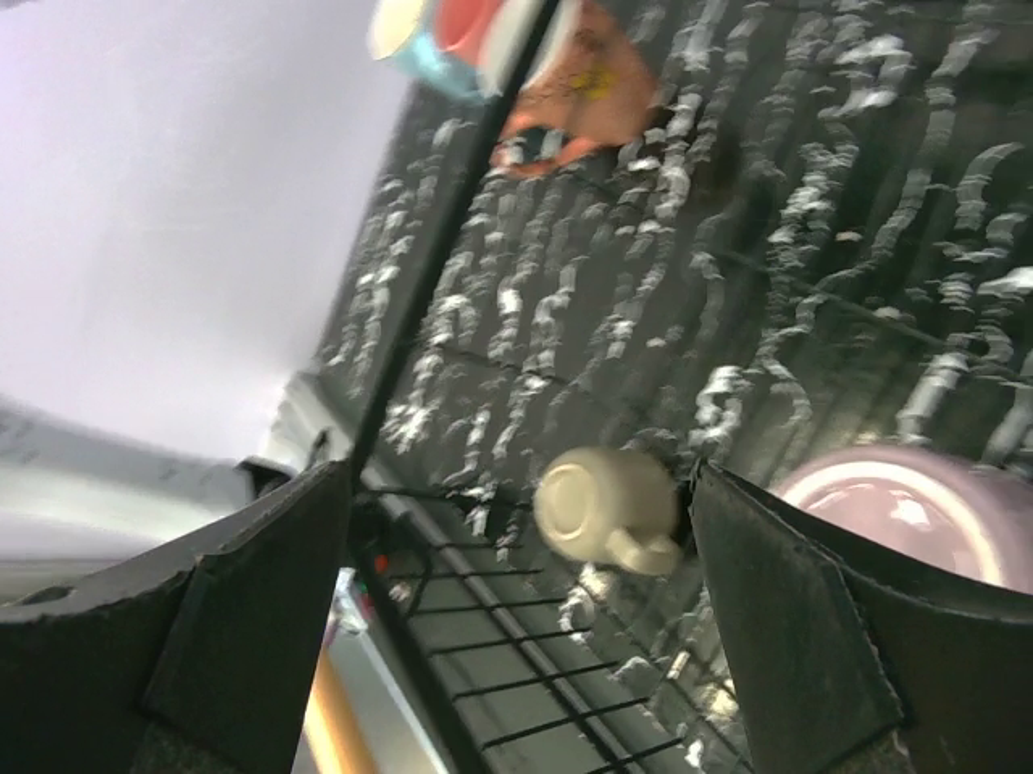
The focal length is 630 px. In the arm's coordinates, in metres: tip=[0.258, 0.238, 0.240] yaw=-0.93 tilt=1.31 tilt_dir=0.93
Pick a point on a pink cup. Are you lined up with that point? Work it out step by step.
Pink cup: at (464, 44)
Where the gripper would land if it went straight down: (867, 535)
Error right in the picture: about -0.171 m
Error up in the picture: about 0.348 m
Picture right, in the arm's axes = (cos(yaw), sin(yaw)) = (cos(-0.93), sin(-0.93)) = (0.598, -0.802)
Picture up, in the arm's axes = (-sin(yaw), cos(yaw)) = (0.802, 0.598)
Move = error right * picture right + error up * picture up = -0.171 * (0.598, -0.802) + 0.348 * (0.802, 0.598) = (0.177, 0.345) m
New position = tip + move = (0.258, 0.238) + (0.177, 0.345) = (0.435, 0.583) m
Length of the move = sqrt(0.177^2 + 0.345^2) = 0.388 m
Lined up (within 0.02 m)? 0.388 >= 0.02, so no
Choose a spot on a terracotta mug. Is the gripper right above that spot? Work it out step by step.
Terracotta mug: at (589, 87)
Where the gripper would land if it went straight down: (867, 535)
Error right in the picture: about -0.091 m
Error up in the picture: about 0.278 m
Picture right, in the arm's axes = (cos(yaw), sin(yaw)) = (cos(-0.93), sin(-0.93)) = (0.598, -0.802)
Picture up, in the arm's axes = (-sin(yaw), cos(yaw)) = (0.802, 0.598)
Move = error right * picture right + error up * picture up = -0.091 * (0.598, -0.802) + 0.278 * (0.802, 0.598) = (0.169, 0.239) m
New position = tip + move = (0.258, 0.238) + (0.169, 0.239) = (0.427, 0.477) m
Length of the move = sqrt(0.169^2 + 0.239^2) = 0.293 m
Lined up (within 0.02 m)? 0.293 >= 0.02, so no
